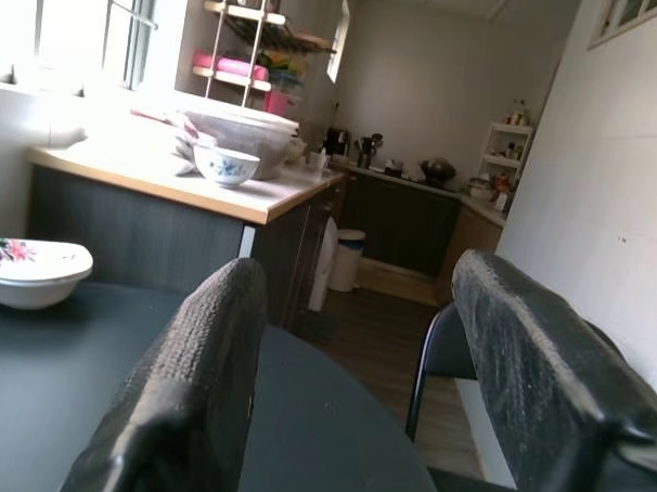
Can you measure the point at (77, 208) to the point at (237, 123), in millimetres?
348 millimetres.
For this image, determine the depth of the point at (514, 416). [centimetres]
7.2 centimetres.
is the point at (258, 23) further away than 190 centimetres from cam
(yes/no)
No.
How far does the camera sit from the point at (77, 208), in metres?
0.760 metres.
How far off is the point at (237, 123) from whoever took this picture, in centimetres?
90.7 centimetres.
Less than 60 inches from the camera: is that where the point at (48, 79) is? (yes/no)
Yes.
